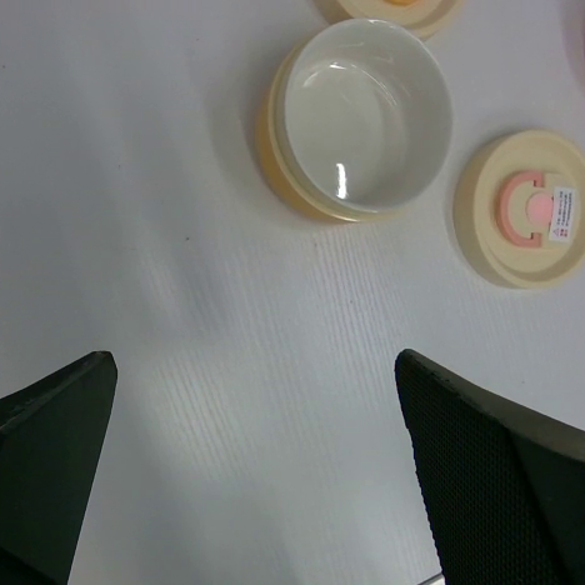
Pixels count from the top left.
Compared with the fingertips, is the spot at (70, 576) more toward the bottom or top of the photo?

Bottom.

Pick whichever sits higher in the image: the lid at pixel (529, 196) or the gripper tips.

The lid at pixel (529, 196).

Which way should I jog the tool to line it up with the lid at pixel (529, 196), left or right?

Right.

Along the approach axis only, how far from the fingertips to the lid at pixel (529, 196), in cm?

Around 20.3 centimetres.

